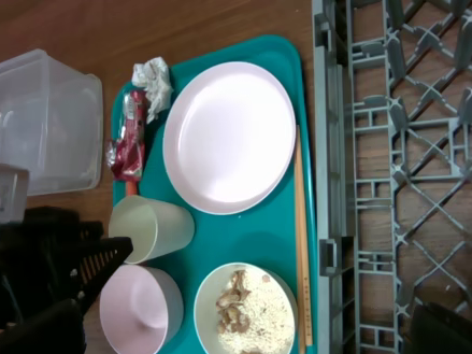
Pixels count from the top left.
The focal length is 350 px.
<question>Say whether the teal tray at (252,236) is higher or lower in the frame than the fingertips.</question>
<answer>Higher</answer>
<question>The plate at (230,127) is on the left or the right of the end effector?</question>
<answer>left</answer>
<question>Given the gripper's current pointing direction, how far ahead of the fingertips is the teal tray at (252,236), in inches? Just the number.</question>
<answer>11.5</answer>
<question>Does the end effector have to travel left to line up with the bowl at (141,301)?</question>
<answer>Yes</answer>
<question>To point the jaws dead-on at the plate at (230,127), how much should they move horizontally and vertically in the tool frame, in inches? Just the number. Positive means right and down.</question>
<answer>-0.9, 1.5</answer>
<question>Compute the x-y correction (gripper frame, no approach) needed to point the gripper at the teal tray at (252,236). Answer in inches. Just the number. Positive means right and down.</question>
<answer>0.1, 6.0</answer>
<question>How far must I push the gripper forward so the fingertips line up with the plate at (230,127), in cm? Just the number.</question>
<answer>36.6</answer>
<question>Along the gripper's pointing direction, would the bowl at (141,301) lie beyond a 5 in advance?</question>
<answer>Yes</answer>
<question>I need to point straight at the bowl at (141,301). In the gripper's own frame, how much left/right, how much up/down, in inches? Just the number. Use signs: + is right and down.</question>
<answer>-6.0, 10.9</answer>
